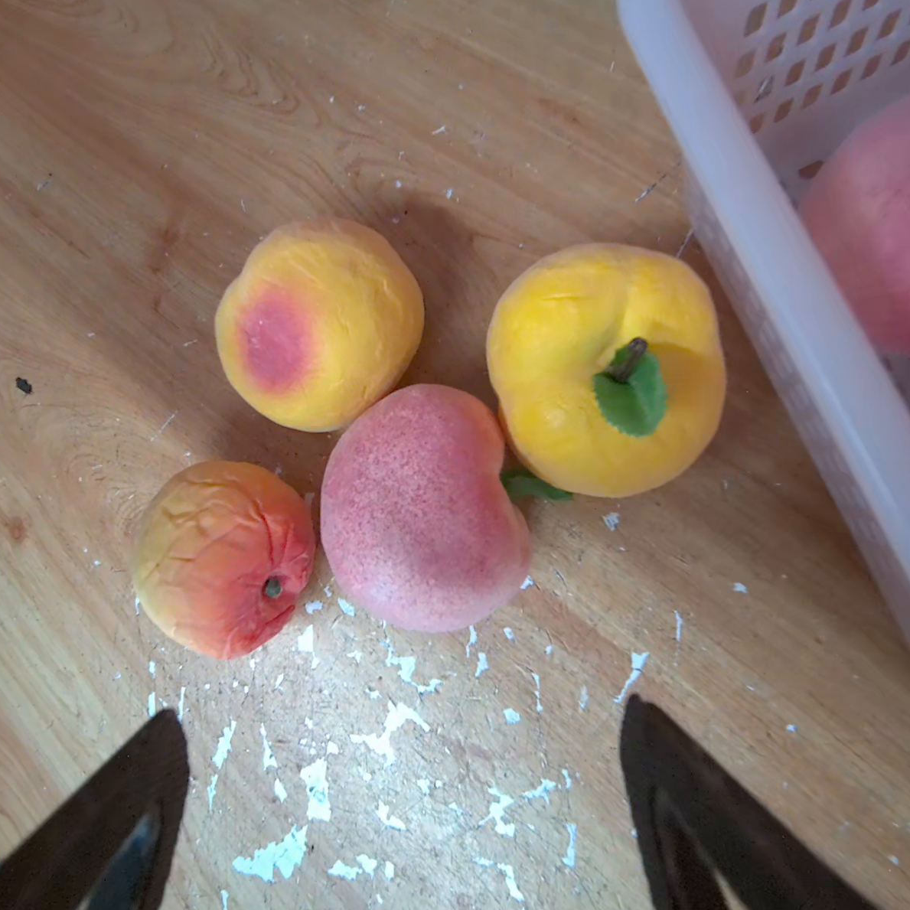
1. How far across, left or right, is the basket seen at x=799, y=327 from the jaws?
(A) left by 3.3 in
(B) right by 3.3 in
(B)
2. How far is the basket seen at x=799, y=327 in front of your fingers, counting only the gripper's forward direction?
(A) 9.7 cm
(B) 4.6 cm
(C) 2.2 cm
(B)
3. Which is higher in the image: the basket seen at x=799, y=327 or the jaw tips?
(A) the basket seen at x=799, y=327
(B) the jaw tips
(A)
